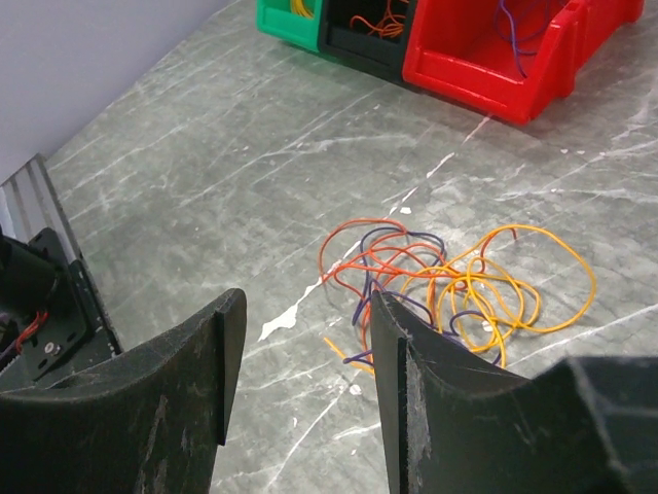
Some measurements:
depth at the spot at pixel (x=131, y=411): 6.2 cm
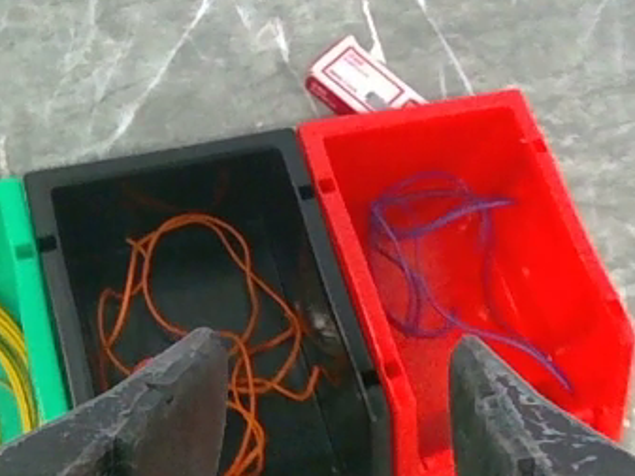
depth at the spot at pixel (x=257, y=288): 42.5 cm
